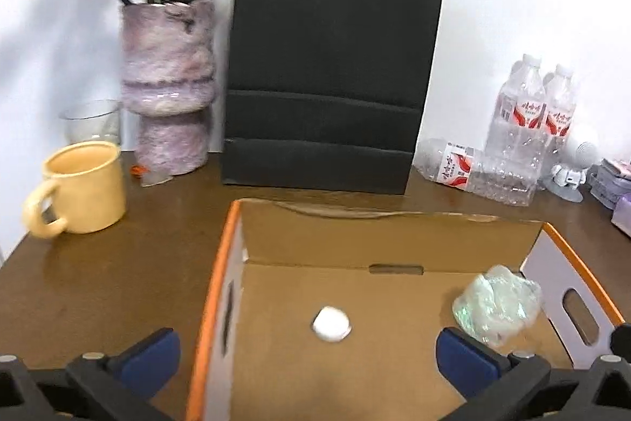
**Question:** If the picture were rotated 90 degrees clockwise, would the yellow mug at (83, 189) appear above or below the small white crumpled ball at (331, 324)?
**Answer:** above

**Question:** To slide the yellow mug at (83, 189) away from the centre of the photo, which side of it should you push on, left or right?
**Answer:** right

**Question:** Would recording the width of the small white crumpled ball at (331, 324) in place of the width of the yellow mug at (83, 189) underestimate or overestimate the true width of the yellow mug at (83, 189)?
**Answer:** underestimate

